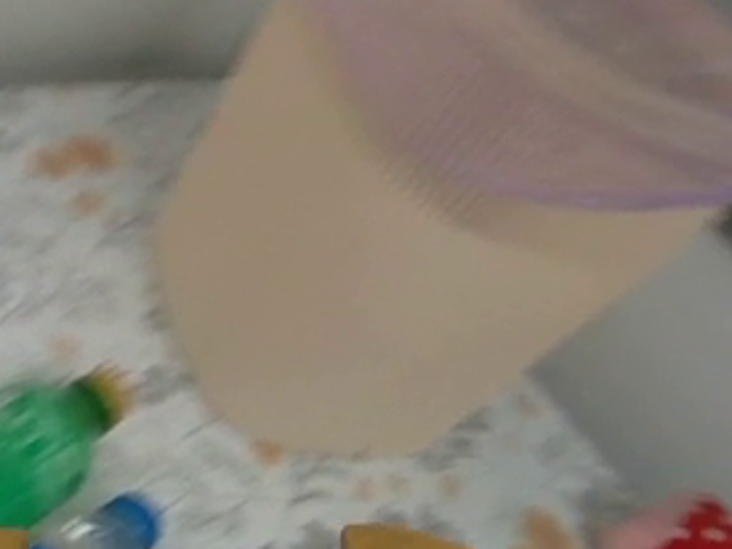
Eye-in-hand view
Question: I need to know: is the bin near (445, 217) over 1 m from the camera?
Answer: No.

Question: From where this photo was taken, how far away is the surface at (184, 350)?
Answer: 0.627 m.

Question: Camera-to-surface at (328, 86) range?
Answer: 0.523 m.

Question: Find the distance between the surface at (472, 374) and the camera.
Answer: 0.629 m.

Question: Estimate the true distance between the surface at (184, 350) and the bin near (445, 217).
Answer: 0.200 m.

